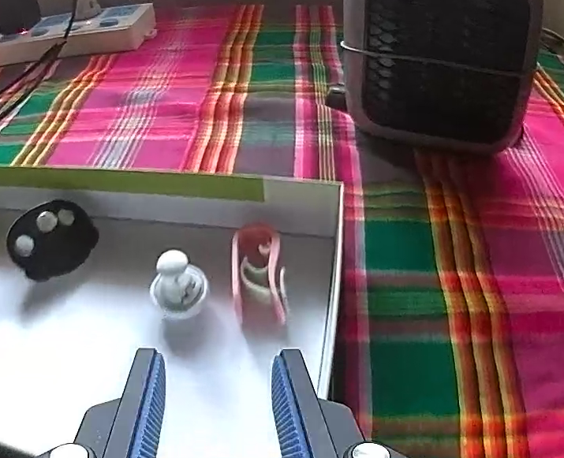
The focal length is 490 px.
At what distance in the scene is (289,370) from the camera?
10.9 cm

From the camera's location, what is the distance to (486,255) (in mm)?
236

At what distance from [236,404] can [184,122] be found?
0.691 feet

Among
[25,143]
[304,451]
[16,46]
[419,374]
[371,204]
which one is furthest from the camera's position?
[16,46]

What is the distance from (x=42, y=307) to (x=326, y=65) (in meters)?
0.293

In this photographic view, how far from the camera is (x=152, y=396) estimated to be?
0.317 feet

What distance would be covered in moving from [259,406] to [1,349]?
123 mm

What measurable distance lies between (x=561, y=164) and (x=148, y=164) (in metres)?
0.278

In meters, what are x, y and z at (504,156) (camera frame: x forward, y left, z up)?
(0.300, -0.151, 0.048)

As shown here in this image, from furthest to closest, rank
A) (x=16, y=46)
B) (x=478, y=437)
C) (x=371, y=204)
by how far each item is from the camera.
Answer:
(x=16, y=46), (x=371, y=204), (x=478, y=437)

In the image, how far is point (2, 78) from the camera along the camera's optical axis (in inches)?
16.43

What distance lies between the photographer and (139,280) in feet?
0.735

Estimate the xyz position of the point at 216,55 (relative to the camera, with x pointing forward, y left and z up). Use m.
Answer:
(0.410, 0.055, 0.155)

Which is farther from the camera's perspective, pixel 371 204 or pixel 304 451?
pixel 371 204

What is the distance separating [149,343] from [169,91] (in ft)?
0.754

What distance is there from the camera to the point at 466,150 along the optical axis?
28.8 cm

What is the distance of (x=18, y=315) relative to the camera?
20.7cm

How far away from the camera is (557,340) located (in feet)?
0.647

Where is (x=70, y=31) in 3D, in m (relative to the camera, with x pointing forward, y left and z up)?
(0.422, 0.204, 0.200)

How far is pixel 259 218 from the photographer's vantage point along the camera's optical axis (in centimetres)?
23.8

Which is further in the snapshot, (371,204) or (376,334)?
(371,204)

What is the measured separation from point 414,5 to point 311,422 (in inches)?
8.93
